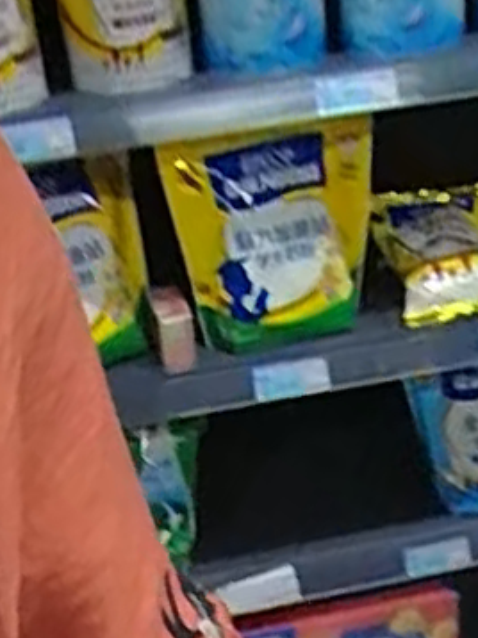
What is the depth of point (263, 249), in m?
1.151
